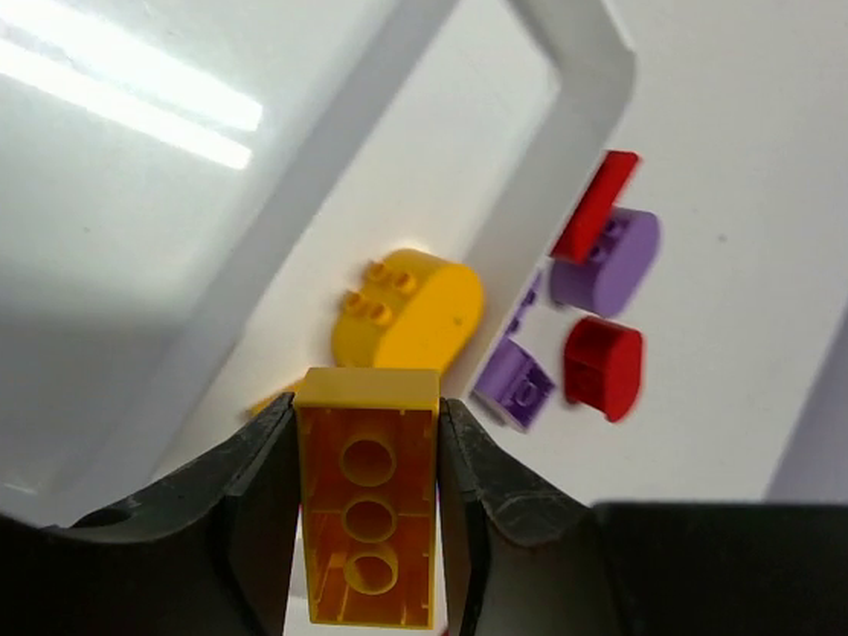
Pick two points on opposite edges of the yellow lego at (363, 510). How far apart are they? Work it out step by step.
Actual size ≈ 6.5 cm
Opposite edges: (361, 625), (367, 369)
Apparent size = √((367 − 361)² + (625 − 369)²) = 256 px
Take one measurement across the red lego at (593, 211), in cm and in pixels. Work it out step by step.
Actual size ≈ 6.0 cm
Opposite edges: (565, 260), (627, 152)
Apparent size = √((627 − 565)² + (260 − 152)²) = 125 px
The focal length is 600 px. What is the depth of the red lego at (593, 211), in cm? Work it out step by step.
Distance from the camera = focal length × actual size / apparent size = 600 × 6.0 / 125 = 28.8 cm
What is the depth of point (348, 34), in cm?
21.3
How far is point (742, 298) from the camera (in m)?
0.508
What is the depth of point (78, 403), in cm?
19.8
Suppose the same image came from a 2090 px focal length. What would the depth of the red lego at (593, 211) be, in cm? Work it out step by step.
Distance from the camera = focal length × actual size / apparent size = 2090 × 6.0 / 125 = 100.3 cm
